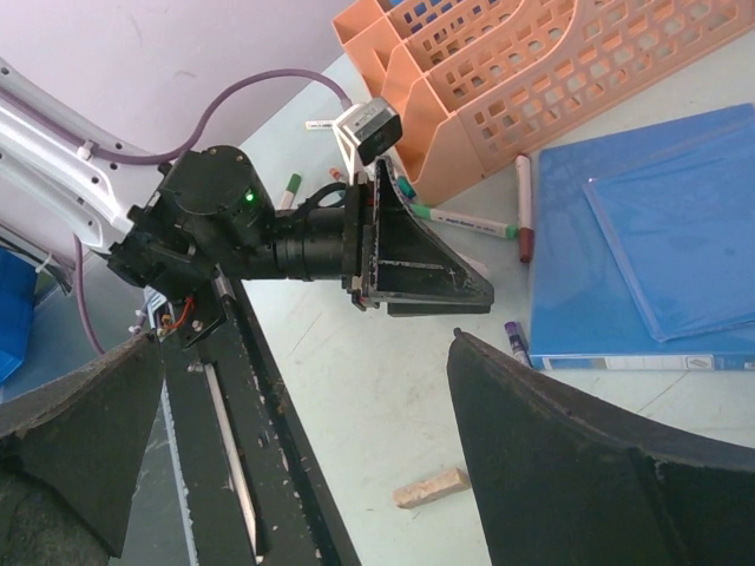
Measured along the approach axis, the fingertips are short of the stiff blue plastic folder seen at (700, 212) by 19 cm.
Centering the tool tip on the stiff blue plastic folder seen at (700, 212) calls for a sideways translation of 29 cm to the right.
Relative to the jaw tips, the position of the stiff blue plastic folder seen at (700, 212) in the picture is higher.
